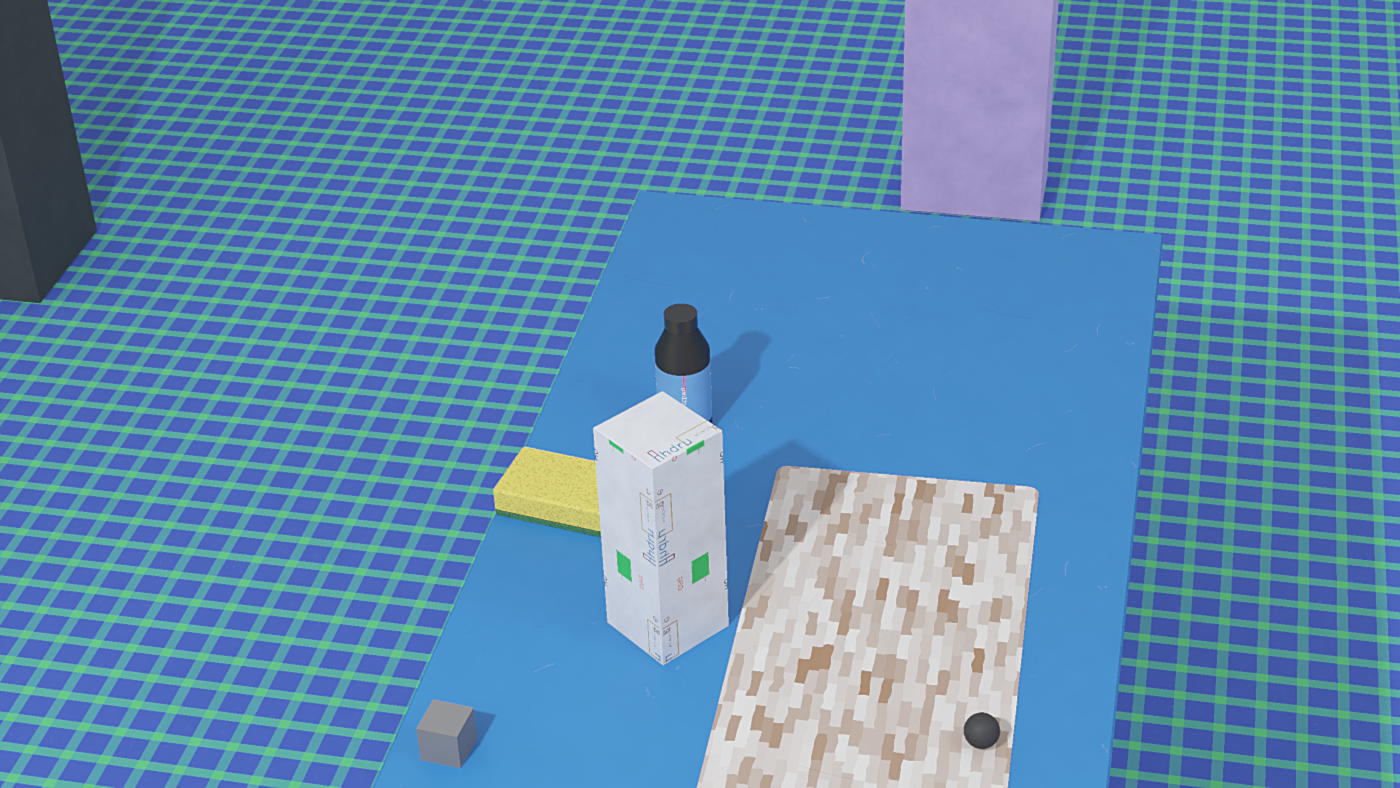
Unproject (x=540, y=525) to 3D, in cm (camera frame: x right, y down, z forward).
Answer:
(-13.8, 11.4, 202.5)

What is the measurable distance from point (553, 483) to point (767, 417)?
22.9cm

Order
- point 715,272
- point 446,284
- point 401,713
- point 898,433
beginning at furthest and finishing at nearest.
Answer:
point 446,284 → point 401,713 → point 715,272 → point 898,433

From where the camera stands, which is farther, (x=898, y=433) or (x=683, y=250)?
(x=683, y=250)

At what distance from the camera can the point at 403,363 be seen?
3304mm

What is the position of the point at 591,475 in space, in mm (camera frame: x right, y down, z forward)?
(-94, 71, 2032)

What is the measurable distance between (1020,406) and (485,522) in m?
1.049

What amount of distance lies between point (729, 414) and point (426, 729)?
1.635ft

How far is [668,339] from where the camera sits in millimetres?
2062

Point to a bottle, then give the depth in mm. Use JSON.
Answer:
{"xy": [684, 360], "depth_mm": 2061}

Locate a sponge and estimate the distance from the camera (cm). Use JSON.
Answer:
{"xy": [550, 491], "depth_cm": 201.6}

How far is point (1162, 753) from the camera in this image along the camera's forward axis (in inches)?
103.73

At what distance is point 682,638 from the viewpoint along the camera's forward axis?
6.155 ft

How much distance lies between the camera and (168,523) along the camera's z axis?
302.8cm

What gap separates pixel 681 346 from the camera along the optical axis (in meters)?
2.059

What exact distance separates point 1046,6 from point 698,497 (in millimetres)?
1730

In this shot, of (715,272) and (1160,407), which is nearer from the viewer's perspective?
(715,272)

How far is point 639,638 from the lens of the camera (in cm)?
188.7

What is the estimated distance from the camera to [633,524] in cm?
181.6
